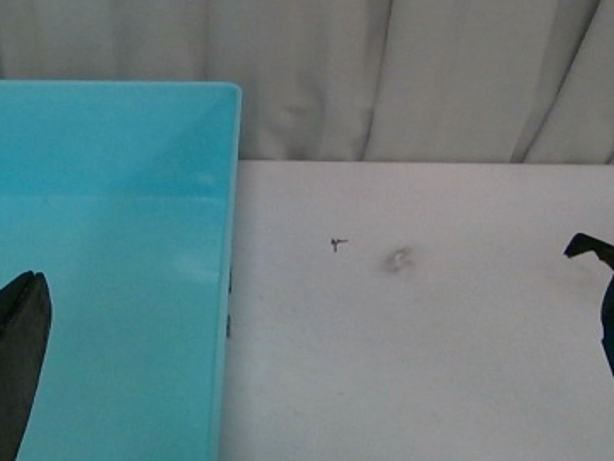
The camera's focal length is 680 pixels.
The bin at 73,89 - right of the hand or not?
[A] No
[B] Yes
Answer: [A] No
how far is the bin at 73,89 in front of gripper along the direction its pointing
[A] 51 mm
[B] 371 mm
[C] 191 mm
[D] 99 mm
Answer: [B] 371 mm
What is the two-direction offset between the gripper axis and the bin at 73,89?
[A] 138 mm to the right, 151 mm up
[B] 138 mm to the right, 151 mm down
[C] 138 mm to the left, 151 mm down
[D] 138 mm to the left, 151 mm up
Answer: [C] 138 mm to the left, 151 mm down
